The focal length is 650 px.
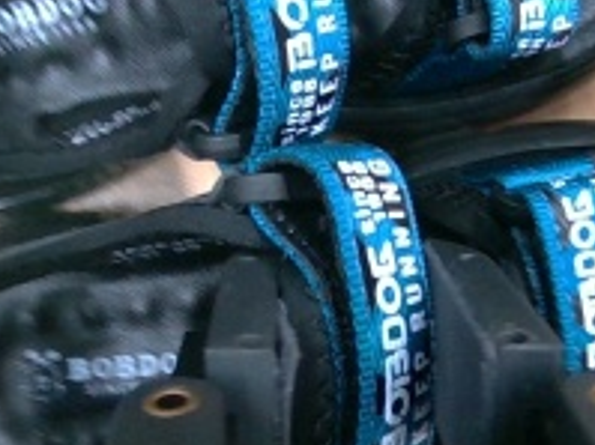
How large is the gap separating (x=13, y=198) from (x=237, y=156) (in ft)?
0.20

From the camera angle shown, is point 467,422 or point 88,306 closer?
point 467,422

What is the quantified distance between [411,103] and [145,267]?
6.8cm

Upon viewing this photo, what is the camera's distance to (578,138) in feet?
0.43

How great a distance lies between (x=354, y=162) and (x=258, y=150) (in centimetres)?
1.5

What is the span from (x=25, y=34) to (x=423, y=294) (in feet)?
0.33

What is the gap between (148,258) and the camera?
4.43 inches

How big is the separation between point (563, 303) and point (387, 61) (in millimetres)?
60

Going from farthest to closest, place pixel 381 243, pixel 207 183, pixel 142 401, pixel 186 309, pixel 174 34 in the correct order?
1. pixel 207 183
2. pixel 174 34
3. pixel 186 309
4. pixel 381 243
5. pixel 142 401

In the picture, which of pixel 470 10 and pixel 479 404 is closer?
pixel 479 404

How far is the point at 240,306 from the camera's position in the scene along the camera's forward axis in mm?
83

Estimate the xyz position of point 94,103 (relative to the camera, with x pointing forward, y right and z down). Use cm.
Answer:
(13.8, -4.3, -2.5)

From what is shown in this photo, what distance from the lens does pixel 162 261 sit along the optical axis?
4.45 inches

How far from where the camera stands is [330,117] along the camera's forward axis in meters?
0.11

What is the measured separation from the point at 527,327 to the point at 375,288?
22mm

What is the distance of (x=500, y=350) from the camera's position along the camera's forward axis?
0.07 m

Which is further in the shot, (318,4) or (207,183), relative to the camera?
(207,183)

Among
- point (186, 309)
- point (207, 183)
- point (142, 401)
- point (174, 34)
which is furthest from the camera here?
point (207, 183)

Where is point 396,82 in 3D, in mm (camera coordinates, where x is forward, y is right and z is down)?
(140, 21, -30)

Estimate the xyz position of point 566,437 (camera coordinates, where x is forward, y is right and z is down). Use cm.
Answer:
(6.6, 2.8, 2.2)

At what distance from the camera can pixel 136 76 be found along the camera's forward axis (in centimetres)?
13.9

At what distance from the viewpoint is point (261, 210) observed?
9.6 cm

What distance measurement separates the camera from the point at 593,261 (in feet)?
0.42
